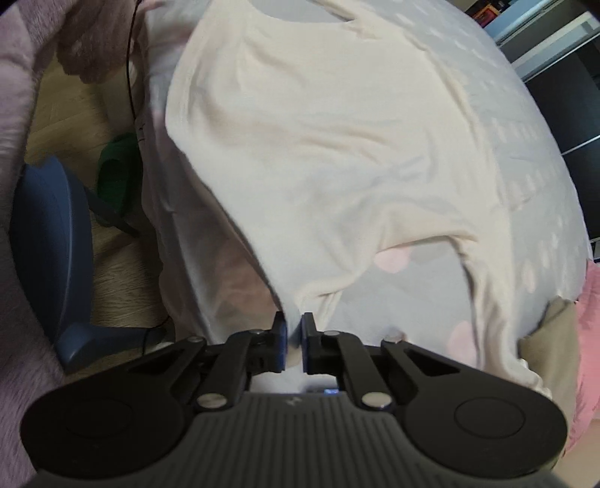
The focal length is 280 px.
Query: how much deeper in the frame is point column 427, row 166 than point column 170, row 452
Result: 295 mm
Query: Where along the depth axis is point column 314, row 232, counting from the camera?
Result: 249 mm
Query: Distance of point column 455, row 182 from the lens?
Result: 354 mm
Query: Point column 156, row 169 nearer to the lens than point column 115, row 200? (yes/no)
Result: yes
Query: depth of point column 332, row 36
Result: 338 mm
